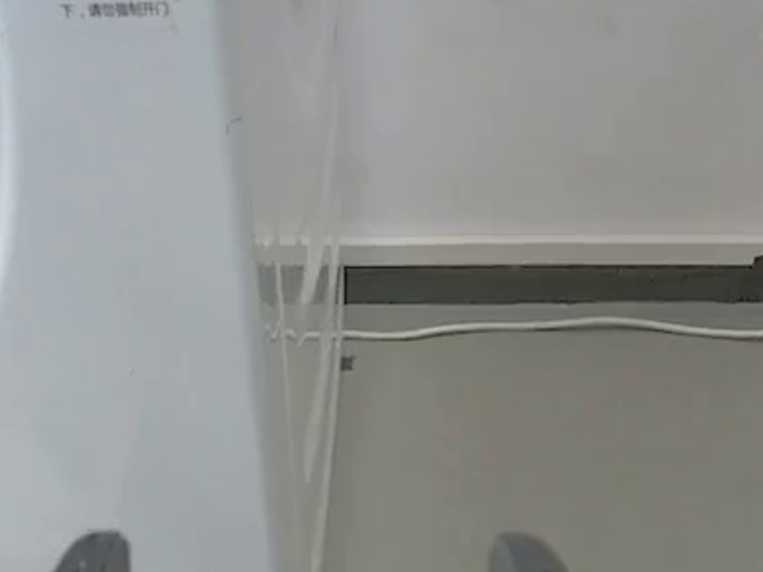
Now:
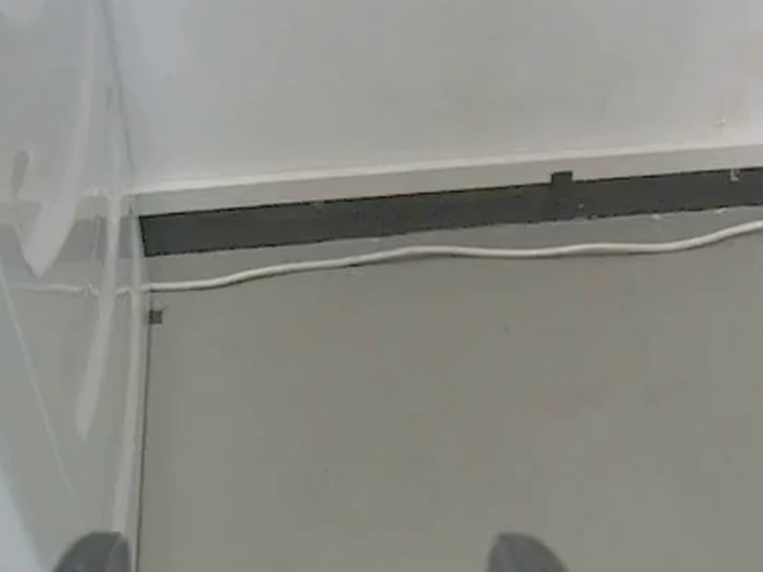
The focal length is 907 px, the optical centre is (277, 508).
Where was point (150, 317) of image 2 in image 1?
[343, 363]
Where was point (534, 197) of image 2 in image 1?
[734, 278]
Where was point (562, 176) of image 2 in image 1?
out of view
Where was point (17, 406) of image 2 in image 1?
[282, 458]
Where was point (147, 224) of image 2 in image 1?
[350, 274]
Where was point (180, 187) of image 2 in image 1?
[387, 242]
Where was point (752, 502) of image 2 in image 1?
out of view
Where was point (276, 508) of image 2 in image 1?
[455, 561]
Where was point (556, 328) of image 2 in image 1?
[747, 412]
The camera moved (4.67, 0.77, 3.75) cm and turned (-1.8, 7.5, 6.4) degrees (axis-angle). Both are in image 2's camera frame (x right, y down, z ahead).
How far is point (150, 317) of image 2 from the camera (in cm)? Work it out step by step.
In image 1: (343, 363)
Lens distortion: small
With the camera's turn undone = (343, 363) rotated by (1.8, -7.5, -6.4) degrees = (206, 334)
Parallax in x = 206 - 150 = 56 px
Pixels from centre = 206 - 277 = -71 px
Depth = (focal length * move right - pixels from centre * move ahead) / parallax = (907 * 4.67 - (-71) * 3.75) / 56 = (4235.69 - (-266.25)) / 56 = 4501.94 / 56 = 80.4 cm
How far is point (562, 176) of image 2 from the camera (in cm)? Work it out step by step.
In image 1: out of view, so can't triangulate
Depth by eye ~ 81.6 cm
